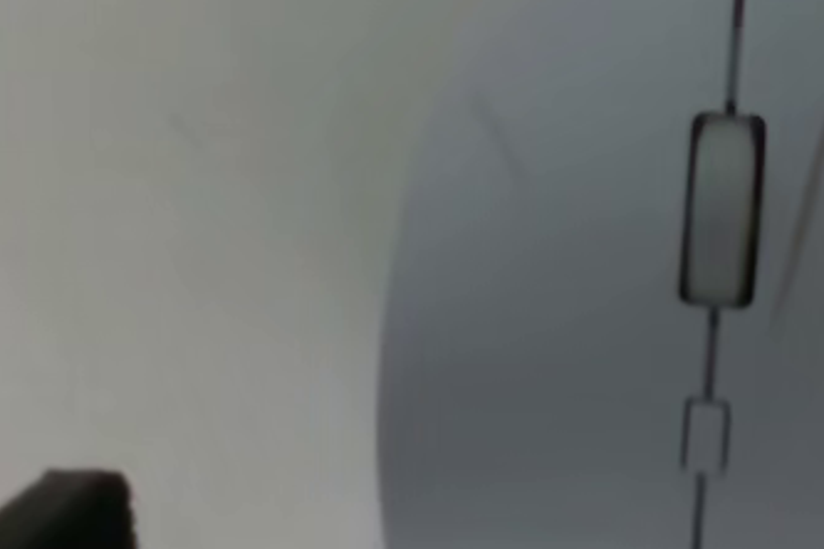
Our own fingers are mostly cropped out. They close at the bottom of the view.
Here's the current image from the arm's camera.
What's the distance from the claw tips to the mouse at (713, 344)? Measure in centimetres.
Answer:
1.7cm
